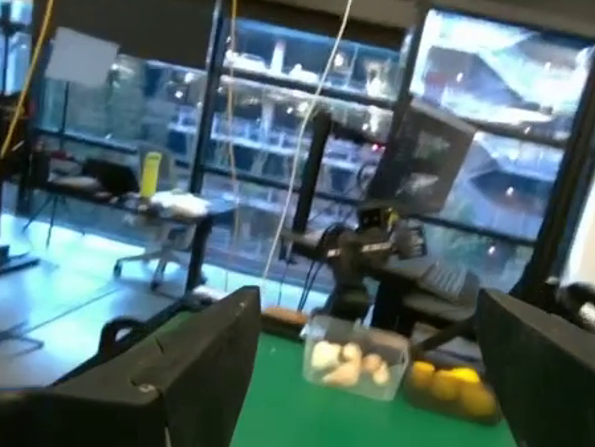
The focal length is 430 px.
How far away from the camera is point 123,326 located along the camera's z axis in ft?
2.70

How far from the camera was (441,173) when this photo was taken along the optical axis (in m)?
1.51

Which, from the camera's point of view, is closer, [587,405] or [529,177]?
[587,405]

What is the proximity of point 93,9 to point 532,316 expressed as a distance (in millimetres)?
4080

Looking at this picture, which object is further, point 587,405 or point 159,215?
point 159,215

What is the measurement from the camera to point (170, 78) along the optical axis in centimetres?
355.3

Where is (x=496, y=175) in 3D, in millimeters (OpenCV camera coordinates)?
(1617, -388, 3367)

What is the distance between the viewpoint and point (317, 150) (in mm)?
1330

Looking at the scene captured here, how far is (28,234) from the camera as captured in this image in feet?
11.56

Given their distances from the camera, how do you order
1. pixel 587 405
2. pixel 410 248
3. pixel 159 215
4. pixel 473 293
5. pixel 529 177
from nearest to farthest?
pixel 587 405 → pixel 410 248 → pixel 473 293 → pixel 159 215 → pixel 529 177

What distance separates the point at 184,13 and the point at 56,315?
237.1 cm

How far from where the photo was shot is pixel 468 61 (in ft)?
10.66

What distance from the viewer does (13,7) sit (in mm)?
3341

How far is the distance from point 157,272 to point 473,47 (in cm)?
296.4

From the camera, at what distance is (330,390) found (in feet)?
2.55

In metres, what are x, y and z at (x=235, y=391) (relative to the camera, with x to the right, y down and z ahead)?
(-0.013, 0.035, 0.091)

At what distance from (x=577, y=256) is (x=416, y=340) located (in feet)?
9.52

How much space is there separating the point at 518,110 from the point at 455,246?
3.896 feet

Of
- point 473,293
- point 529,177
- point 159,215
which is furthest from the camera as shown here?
point 529,177

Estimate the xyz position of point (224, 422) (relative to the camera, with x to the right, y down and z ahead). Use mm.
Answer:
(-14, 40, 86)

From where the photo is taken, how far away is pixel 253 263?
145.61 inches

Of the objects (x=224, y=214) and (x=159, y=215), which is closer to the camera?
(x=159, y=215)

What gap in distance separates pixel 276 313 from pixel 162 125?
9.825 ft
